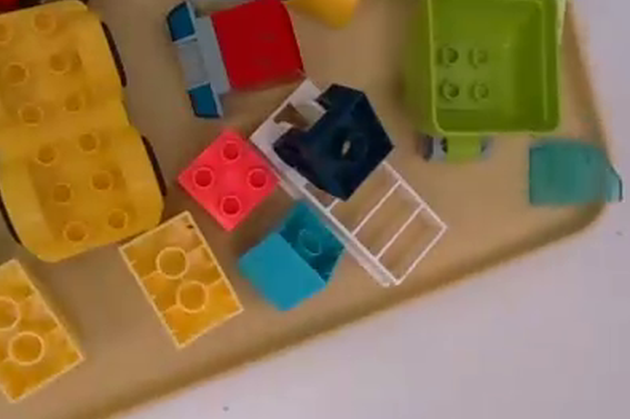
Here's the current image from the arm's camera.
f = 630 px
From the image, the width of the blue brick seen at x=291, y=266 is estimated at 4.2 cm.
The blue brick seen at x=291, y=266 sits 26.8 cm from the camera.
